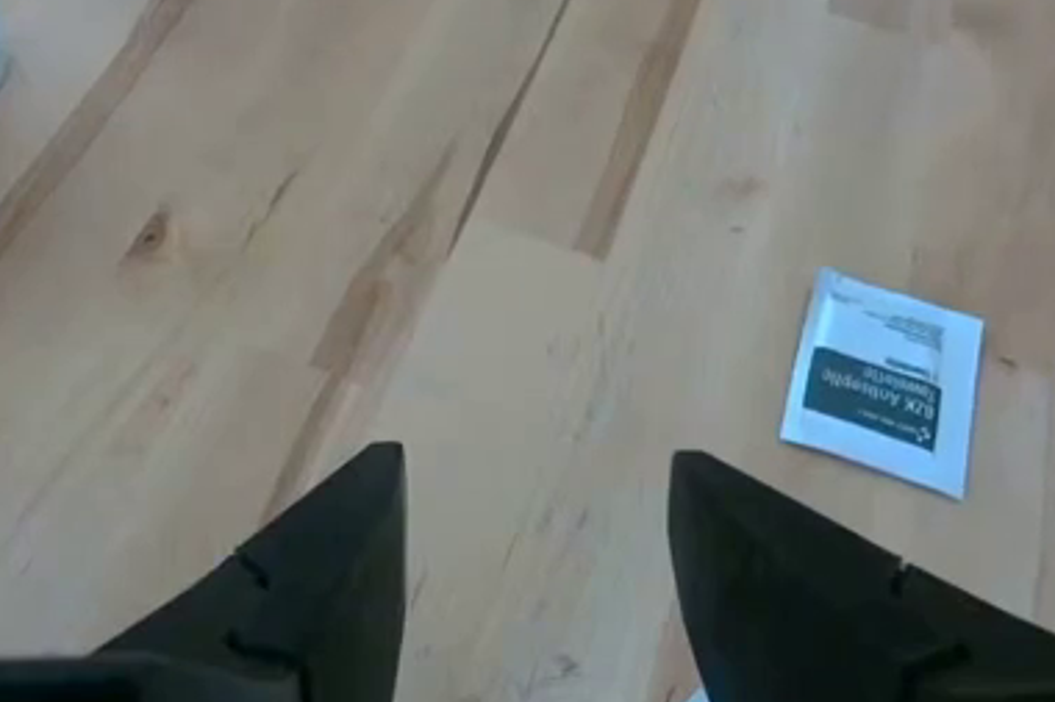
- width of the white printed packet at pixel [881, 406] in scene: 0.050 m
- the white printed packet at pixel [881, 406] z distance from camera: 0.247 m
